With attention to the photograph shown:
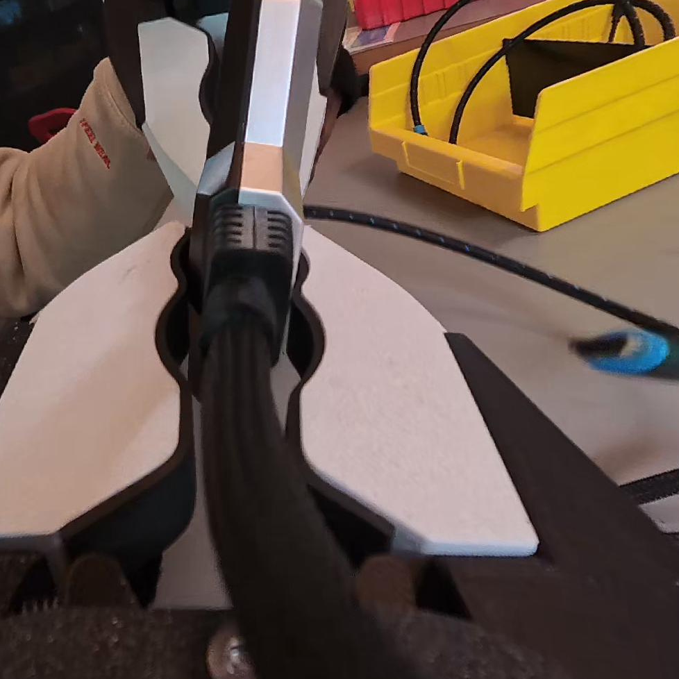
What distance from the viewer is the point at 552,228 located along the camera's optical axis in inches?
15.96

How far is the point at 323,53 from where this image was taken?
190 millimetres

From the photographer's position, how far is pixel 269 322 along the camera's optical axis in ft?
0.28

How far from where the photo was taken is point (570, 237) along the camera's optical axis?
15.64 inches

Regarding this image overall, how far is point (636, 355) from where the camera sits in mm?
292

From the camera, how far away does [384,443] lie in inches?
3.12

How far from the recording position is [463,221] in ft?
1.45

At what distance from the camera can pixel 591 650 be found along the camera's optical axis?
6.4cm

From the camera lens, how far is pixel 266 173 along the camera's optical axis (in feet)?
0.31

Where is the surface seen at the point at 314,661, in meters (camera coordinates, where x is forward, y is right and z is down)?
(0.053, -0.003, 0.027)
